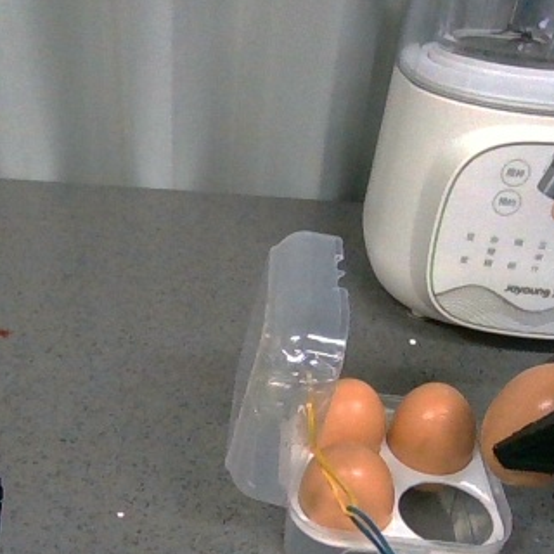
- Is the box at [452, 520] beyond where the jaws end up after a 3.5 inches advance along their pointing direction? Yes or no?
- yes
- The egg at [433, 430]: how far in front of the fingers, along the direction the hand points? Use a full sentence.
- The approach-axis offset between the TCP and the egg at [433, 430] is 7.1 inches.
- Find the left/right offset of the egg at [433, 430] relative to the tips of the gripper. Use a full sentence.
- The horizontal offset in the image from the tool tip to the egg at [433, 430] is 3.6 inches right.
- sideways offset the box at [452, 520] vs gripper
Use a full sentence.
- In the left-right direction, the box at [452, 520] is displaced from the claw by 3.9 inches right.
